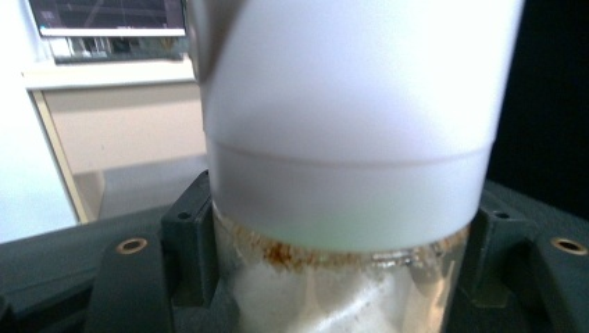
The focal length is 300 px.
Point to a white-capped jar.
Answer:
[347,160]

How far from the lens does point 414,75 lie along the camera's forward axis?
0.166 feet

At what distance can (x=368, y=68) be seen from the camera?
50mm

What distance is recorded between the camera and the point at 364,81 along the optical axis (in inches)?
1.99

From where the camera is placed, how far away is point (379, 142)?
0.05 metres

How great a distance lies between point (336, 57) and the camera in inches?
1.96

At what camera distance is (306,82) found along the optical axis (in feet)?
0.17

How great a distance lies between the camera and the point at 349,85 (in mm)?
51

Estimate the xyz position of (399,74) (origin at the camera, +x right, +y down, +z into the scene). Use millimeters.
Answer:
(18, -15, 50)

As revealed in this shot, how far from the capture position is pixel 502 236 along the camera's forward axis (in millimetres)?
71

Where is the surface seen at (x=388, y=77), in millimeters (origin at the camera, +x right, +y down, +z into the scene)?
(16, -15, 50)
